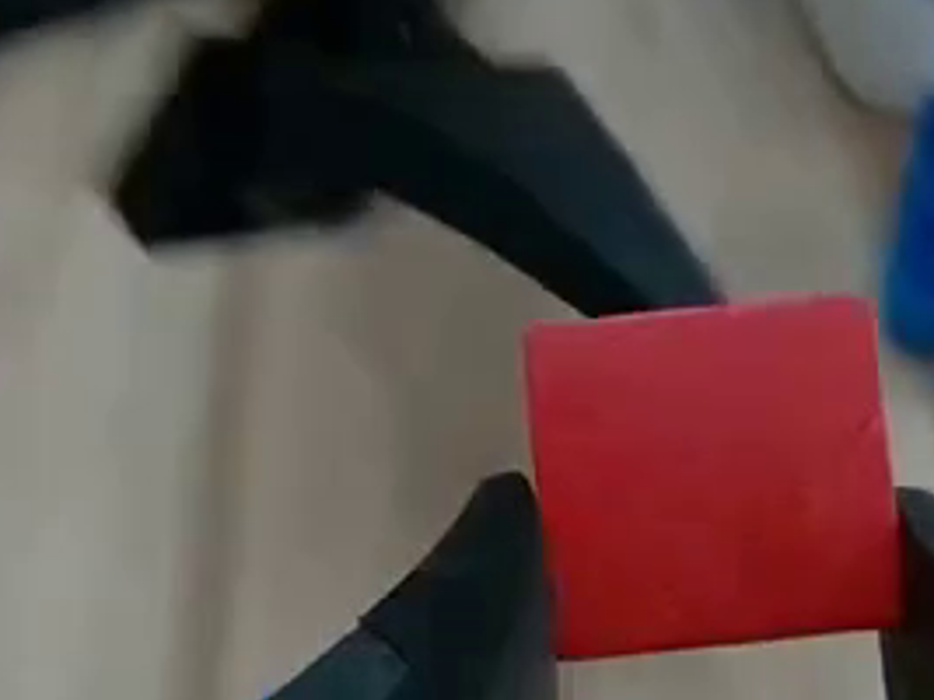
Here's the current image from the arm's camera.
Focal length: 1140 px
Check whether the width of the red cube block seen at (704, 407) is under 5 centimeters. yes
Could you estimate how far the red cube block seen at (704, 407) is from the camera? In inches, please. Measured from the camera, the red cube block seen at (704, 407) is 3.8 inches away.
